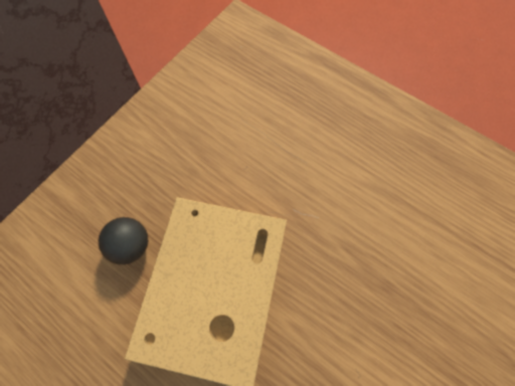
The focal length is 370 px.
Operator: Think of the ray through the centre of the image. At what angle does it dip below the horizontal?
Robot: 68°.
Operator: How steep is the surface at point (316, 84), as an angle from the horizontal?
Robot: 0°.
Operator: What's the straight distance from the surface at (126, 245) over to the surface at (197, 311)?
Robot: 3 inches.
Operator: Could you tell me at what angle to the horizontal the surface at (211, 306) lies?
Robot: 0°.
